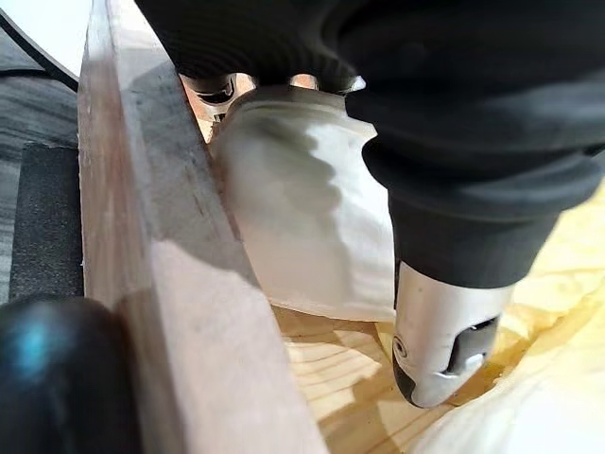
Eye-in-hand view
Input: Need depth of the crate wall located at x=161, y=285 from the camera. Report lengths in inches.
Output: 2.0in
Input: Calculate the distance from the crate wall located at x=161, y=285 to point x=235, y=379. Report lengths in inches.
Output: 0.8in
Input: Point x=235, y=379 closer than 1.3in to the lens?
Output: no
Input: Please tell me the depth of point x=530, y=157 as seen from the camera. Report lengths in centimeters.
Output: 5.0cm
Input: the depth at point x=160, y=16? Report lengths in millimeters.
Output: 71mm
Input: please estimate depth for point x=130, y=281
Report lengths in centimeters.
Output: 6.1cm
